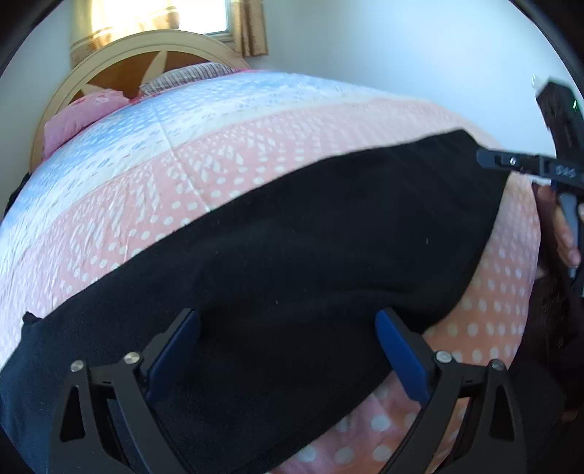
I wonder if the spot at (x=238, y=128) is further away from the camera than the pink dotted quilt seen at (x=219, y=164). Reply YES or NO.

YES.

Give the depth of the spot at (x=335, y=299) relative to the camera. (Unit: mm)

Roughly 109 millimeters from the viewpoint.

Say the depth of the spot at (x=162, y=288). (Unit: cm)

11.5 centimeters.

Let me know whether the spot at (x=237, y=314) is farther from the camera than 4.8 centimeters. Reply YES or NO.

YES.

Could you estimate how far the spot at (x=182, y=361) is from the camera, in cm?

It's roughly 8.2 centimeters from the lens.

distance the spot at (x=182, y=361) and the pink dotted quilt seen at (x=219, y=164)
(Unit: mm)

Looks like 207 millimeters.

